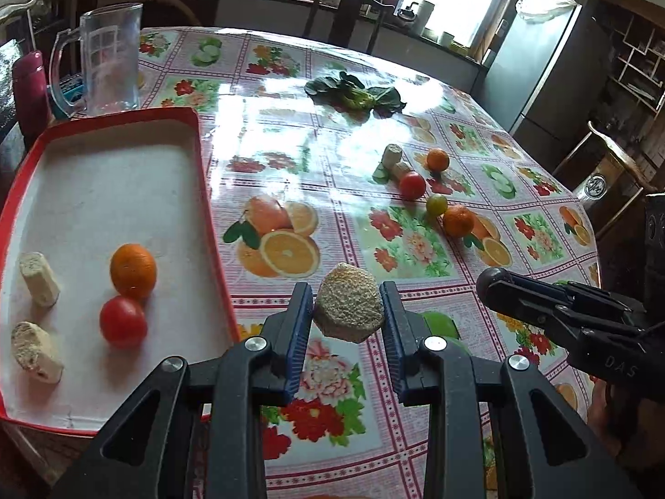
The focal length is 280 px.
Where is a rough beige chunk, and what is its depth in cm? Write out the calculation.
Location: (349, 308)
Opposite edges: (342, 340), (360, 268)
Size in the image = sqrt((360 - 342)^2 + (340 - 268)^2) = 74 px
Real size: about 3.0 cm
Depth = focal length * real size / size in the image = 280 * 3.0 / 74 = 11.4 cm
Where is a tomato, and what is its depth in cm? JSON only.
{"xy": [122, 321], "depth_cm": 11.4}
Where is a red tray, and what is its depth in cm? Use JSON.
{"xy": [167, 203], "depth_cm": 20.9}
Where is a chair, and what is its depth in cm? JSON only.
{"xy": [344, 22], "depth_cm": 125.9}
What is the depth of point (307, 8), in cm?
124.0
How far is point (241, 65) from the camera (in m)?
0.41
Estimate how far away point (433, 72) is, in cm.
162.1
